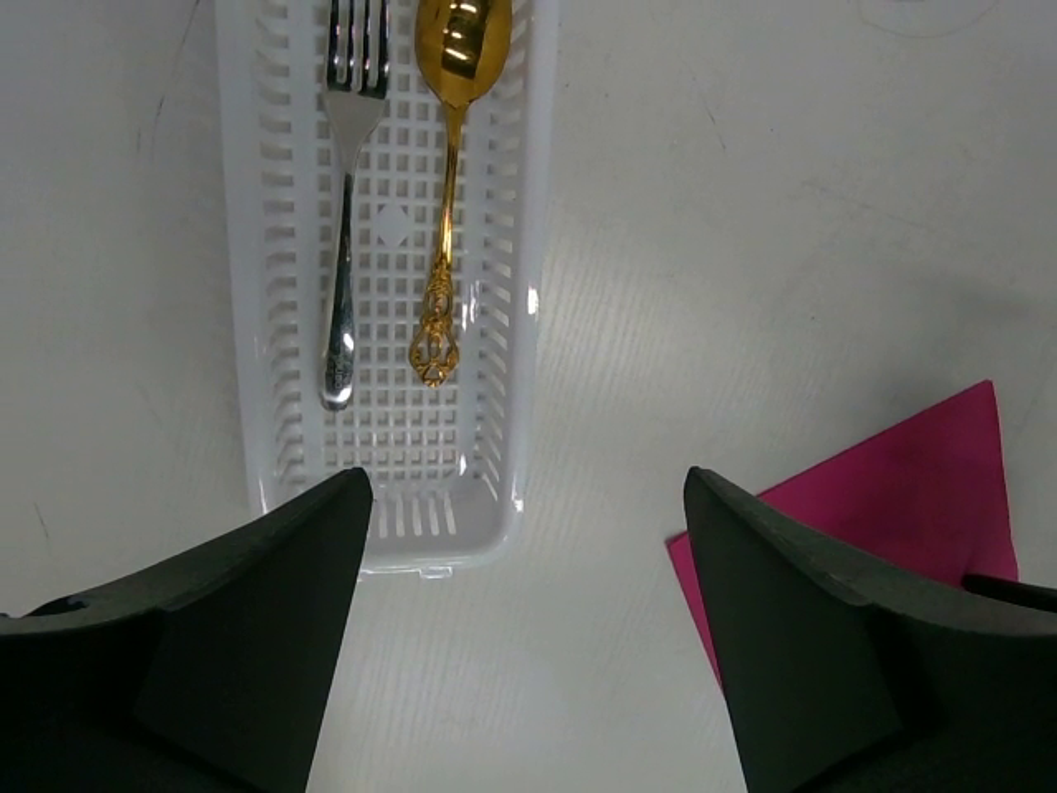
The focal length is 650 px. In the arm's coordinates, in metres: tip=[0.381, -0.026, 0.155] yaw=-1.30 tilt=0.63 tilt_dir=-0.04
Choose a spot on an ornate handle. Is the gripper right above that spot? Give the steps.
Ornate handle: pixel (435, 347)
Spot straight below the gripper: (460, 356)
Error right in the picture ≈ -0.011 m
Error up in the picture ≈ 0.004 m
Picture right, in the arm's axes = (cos(yaw), sin(yaw)) = (cos(-1.30), sin(-1.30)) = (0.267, -0.964)
Picture up, in the arm's axes = (-sin(yaw), cos(yaw)) = (0.964, 0.267)
Move = error right × picture right + error up × picture up = -0.011 × (0.267, -0.964) + 0.004 × (0.964, 0.267) = (0.001, 0.012) m
Target = tip + move = (0.381, -0.026) + (0.001, 0.012) = (0.382, -0.014) m
Length of the move = √(0.001² + 0.012²) = 0.012 m
Lined up (within 0.02 m)? 0.012 < 0.02, so yes
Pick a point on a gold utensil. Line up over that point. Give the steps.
Gold utensil: pixel (459, 33)
Spot straight below the gripper: (460, 356)
Error right in the picture ≈ 0.001 m
Error up in the picture ≈ 0.120 m
Picture right, in the arm's axes = (cos(yaw), sin(yaw)) = (cos(-1.30), sin(-1.30)) = (0.267, -0.964)
Picture up, in the arm's axes = (-sin(yaw), cos(yaw)) = (0.964, 0.267)
Move = error right × picture right + error up × picture up = 0.001 × (0.267, -0.964) + 0.120 × (0.964, 0.267) = (0.116, 0.031) m
Target = tip + move = (0.381, -0.026) + (0.116, 0.031) = (0.497, 0.005) m
Length of the move = √(0.116² + 0.031²) = 0.120 m
Lined up to begin with (within 0.02 m)? 0.120 ≥ 0.02, so no
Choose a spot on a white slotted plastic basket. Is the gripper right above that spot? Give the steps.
White slotted plastic basket: pixel (441, 453)
Spot straight below the gripper: (460, 356)
Error right in the picture ≈ -0.010 m
Error up in the picture ≈ -0.045 m
Picture right, in the arm's axes = (cos(yaw), sin(yaw)) = (cos(-1.30), sin(-1.30)) = (0.267, -0.964)
Picture up, in the arm's axes = (-sin(yaw), cos(yaw)) = (0.964, 0.267)
Move = error right × picture right + error up × picture up = -0.010 × (0.267, -0.964) + (-0.045) × (0.964, 0.267) = (-0.046, -0.002) m
Target = tip + move = (0.381, -0.026) + (-0.046, -0.002) = (0.335, -0.028) m
Length of the move = √((-0.046)² + (-0.002)²) = 0.046 m
Lined up (within 0.02 m)? 0.046 ≥ 0.02, so no
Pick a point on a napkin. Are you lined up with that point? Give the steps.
Napkin: pixel (915, 496)
Spot straight below the gripper: (460, 356)
Error right in the picture ≈ 0.256 m
Error up in the picture ≈ -0.096 m
Picture right, in the arm's axes = (cos(yaw), sin(yaw)) = (cos(-1.30), sin(-1.30)) = (0.267, -0.964)
Picture up, in the arm's axes = (-sin(yaw), cos(yaw)) = (0.964, 0.267)
Move = error right × picture right + error up × picture up = 0.256 × (0.267, -0.964) + (-0.096) × (0.964, 0.267) = (-0.024, -0.272) m
Target = tip + move = (0.381, -0.026) + (-0.024, -0.272) = (0.357, -0.298) m
Length of the move = √((-0.024)² + (-0.272)²) = 0.273 m
Lined up (within 0.02 m)? 0.273 ≥ 0.02, so no
